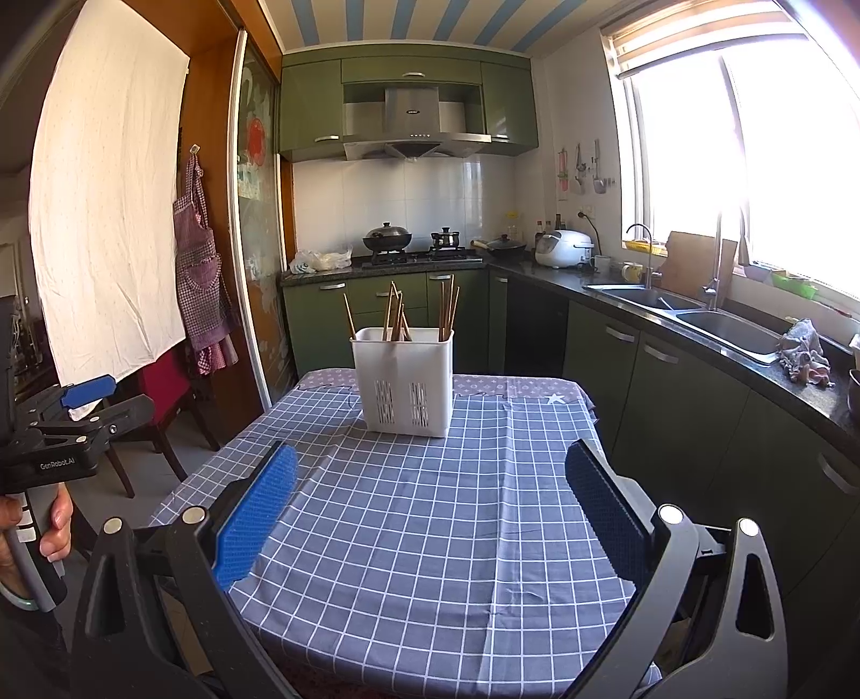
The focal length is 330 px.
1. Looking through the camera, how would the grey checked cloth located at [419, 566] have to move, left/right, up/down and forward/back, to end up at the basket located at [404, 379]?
left by 1.0 inches, then up by 7.1 inches, then forward by 7.1 inches
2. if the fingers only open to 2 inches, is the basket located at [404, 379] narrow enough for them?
no
